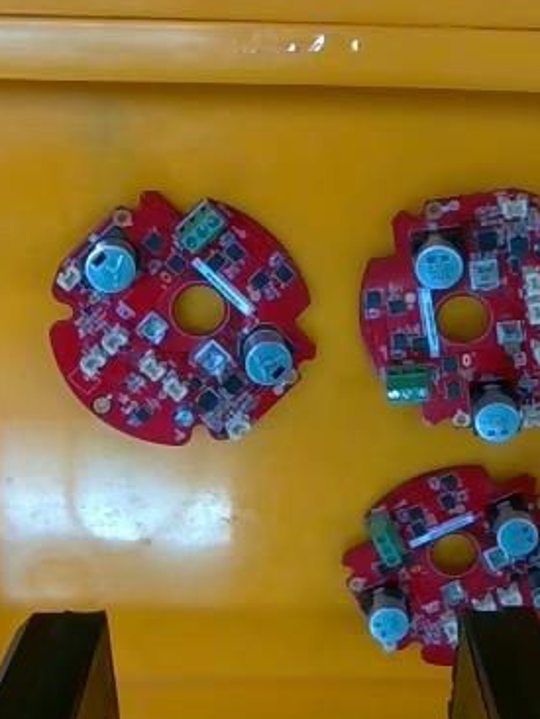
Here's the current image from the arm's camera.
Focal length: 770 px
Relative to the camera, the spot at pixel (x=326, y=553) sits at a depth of 33.5 centimetres.
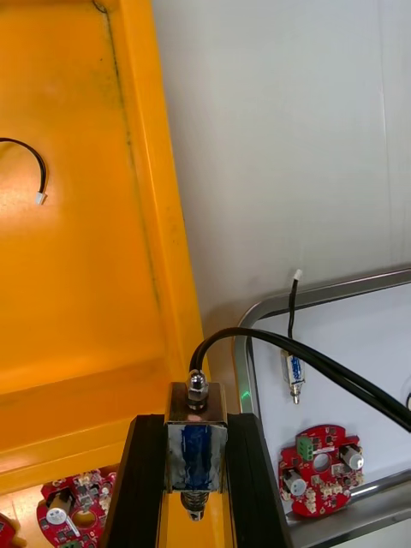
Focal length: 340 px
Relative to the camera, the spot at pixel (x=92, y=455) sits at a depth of 21.3 centimetres.
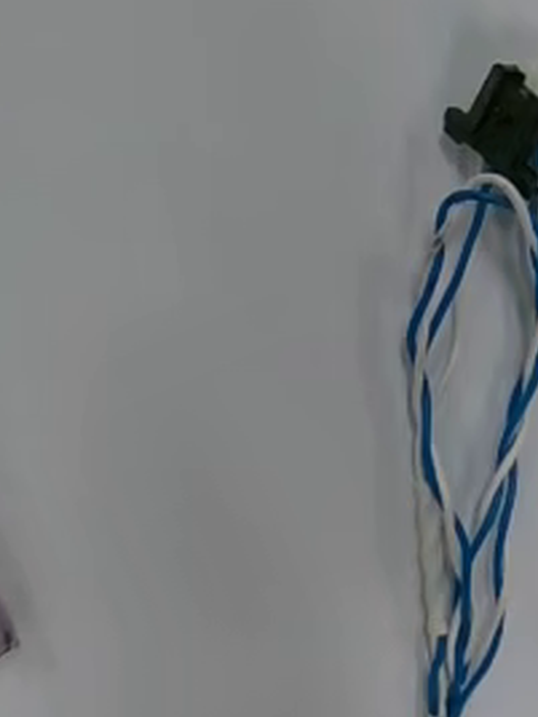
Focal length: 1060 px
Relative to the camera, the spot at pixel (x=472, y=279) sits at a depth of 12.7 centimetres.
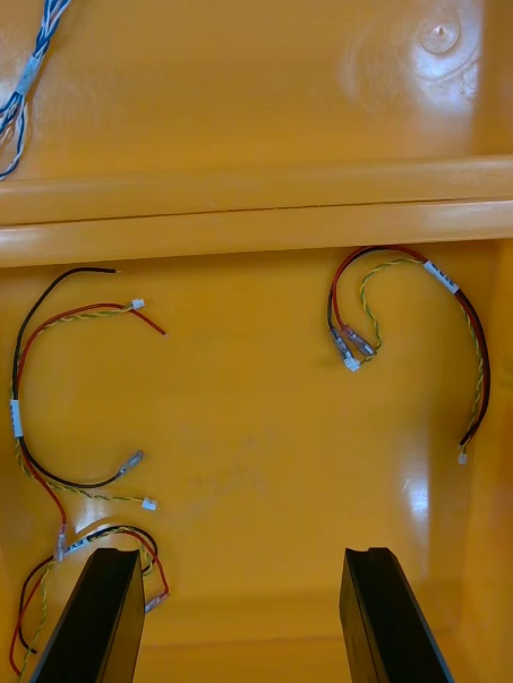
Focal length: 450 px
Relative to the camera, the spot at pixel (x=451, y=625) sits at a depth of 30.8 centimetres.
